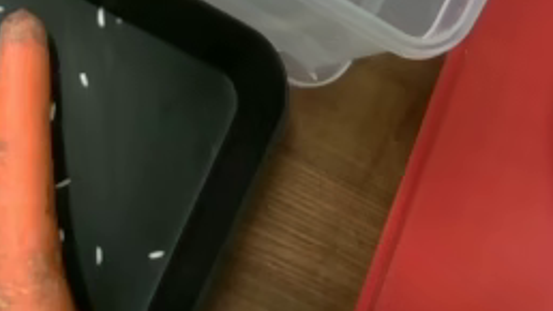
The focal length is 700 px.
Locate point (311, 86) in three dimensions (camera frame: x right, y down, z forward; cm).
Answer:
(1.6, -3.0, 31.7)

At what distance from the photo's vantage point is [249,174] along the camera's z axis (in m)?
0.28

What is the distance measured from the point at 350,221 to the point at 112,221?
0.351ft

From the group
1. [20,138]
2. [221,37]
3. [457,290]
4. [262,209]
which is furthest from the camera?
[457,290]

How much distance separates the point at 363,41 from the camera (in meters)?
0.23

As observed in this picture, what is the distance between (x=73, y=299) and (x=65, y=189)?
0.04m

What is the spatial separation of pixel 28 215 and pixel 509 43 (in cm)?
23.5

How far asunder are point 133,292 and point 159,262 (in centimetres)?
1.6

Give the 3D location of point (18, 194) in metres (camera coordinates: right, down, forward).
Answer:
(-0.094, 0.014, 0.253)

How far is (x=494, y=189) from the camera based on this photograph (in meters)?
0.34

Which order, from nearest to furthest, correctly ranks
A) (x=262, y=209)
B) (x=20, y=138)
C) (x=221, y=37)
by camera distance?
(x=20, y=138), (x=221, y=37), (x=262, y=209)

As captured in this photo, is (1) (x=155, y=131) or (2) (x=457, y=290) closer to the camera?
(1) (x=155, y=131)

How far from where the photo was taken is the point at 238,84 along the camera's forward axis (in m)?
0.30

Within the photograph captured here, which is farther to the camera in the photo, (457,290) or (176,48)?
(457,290)

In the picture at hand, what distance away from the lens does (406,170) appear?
328 mm

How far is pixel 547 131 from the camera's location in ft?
1.15

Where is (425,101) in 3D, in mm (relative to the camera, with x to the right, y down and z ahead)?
(70, -25, 332)

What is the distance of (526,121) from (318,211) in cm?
11.6

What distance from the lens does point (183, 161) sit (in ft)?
0.97

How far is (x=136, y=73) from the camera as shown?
292mm

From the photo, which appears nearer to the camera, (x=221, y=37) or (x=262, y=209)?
(x=221, y=37)

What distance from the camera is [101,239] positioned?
28.4 cm

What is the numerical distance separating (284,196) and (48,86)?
0.11m
